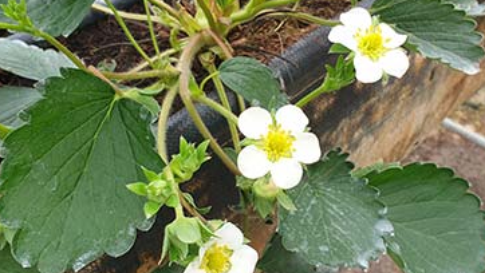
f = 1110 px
In this photo, of the surface at column 189, row 230 and the surface at column 409, row 15, the one closer to the camera is the surface at column 189, row 230.
The white strawberry flower seen at column 276, row 145 is at a depth of 39.0 centimeters.
Measured from the camera, the plant stem seen at column 189, row 99 is 42.9 centimeters away.
